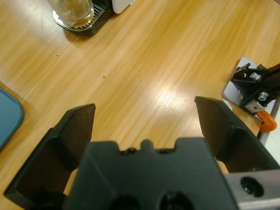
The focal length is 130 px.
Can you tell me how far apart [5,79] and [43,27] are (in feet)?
0.41

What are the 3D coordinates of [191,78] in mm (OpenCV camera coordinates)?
(101, -74, 273)

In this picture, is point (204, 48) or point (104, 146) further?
point (204, 48)

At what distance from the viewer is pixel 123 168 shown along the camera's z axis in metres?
0.05

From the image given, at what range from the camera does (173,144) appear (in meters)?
0.25

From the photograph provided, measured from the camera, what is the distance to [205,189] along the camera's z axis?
0.04 metres

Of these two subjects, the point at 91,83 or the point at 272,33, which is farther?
the point at 272,33

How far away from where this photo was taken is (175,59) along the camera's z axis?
0.28 meters

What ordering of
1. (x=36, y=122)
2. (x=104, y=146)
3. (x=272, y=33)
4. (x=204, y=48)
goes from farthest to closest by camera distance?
(x=272, y=33) → (x=204, y=48) → (x=36, y=122) → (x=104, y=146)

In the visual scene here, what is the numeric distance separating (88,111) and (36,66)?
0.22 m

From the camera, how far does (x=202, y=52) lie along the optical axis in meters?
0.29

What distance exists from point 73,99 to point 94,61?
3.39 inches

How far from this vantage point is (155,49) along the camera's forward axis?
275 millimetres

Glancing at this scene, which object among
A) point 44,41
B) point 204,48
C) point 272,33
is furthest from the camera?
point 272,33

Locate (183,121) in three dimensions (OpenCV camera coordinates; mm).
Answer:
(80, 16, 257)

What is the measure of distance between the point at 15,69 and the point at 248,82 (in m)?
0.44

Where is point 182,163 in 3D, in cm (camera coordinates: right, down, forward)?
(1.5, 1.8, 4.8)

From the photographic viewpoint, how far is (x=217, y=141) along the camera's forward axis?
86 millimetres

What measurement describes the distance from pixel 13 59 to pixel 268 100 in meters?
0.49

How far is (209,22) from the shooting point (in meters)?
0.30

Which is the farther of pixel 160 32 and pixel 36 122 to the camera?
pixel 160 32

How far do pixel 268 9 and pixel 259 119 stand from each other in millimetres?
326

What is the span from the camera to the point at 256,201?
1.61 inches
